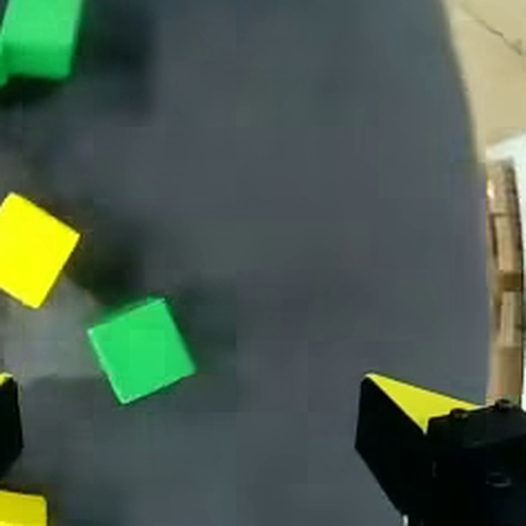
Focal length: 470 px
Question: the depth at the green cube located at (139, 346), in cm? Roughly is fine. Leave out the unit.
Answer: 15

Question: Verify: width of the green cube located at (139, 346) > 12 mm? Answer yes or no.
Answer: yes

